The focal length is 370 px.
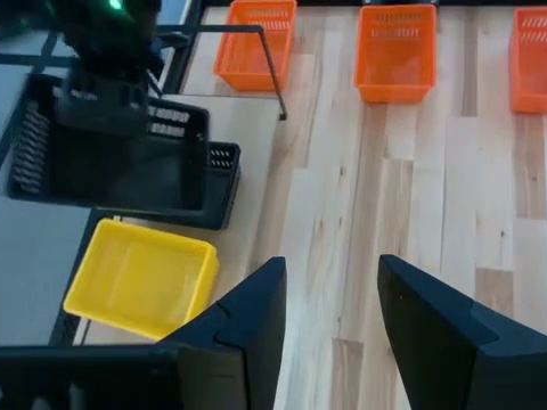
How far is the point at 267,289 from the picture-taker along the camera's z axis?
0.267 feet

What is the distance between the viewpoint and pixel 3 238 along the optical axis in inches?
65.52

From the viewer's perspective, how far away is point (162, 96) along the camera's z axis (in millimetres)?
618

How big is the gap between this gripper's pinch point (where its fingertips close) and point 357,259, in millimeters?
404

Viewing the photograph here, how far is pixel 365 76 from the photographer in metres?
0.588

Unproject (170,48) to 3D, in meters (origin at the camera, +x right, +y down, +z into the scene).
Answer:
(-0.186, -0.284, 0.683)

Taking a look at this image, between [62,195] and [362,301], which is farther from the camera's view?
[362,301]

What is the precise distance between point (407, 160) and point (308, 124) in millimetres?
163

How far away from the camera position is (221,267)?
49.8cm

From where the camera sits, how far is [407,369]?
83 millimetres

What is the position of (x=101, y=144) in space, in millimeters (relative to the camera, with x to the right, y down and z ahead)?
(-157, -56, 349)

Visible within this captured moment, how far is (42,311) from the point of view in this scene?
1500mm

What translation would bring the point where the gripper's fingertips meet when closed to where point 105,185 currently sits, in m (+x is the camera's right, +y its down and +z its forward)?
(-0.172, -0.039, 0.241)

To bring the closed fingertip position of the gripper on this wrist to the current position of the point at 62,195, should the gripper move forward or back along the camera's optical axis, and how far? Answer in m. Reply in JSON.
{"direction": "forward", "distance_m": 0.227}

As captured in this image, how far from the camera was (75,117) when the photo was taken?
0.254 meters

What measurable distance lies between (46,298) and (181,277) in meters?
1.333

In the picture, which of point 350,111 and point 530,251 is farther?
point 350,111

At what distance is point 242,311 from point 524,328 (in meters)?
0.051

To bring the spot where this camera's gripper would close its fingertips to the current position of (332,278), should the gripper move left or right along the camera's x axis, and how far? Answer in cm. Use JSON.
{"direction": "right", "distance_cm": 6.3}

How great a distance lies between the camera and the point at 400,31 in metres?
0.590

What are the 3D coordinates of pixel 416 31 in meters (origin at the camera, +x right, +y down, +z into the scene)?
(0.232, -0.281, 0.582)

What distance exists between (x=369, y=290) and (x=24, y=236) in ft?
5.488

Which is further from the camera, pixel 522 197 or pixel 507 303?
pixel 522 197

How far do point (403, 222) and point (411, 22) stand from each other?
0.327 m

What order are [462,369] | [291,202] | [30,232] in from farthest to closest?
[30,232], [291,202], [462,369]

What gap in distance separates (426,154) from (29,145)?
47.7 cm

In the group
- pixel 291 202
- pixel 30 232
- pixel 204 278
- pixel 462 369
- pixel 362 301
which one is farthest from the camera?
pixel 30 232
